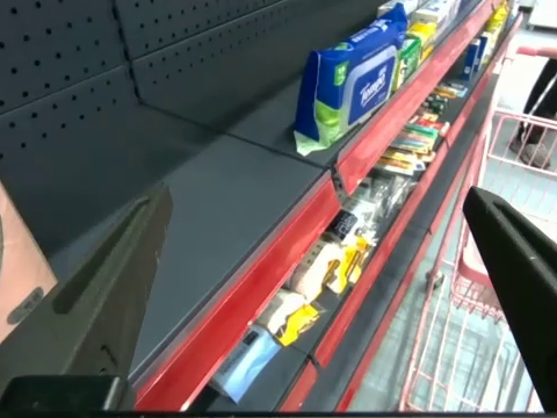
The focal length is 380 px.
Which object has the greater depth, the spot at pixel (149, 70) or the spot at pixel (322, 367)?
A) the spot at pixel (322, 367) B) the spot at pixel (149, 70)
A
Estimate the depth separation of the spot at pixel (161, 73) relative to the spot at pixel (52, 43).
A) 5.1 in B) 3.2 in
A
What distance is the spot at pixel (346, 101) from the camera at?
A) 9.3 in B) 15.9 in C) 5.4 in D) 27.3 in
B
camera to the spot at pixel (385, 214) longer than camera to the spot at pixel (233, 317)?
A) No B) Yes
B
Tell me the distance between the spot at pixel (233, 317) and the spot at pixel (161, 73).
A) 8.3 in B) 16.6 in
B
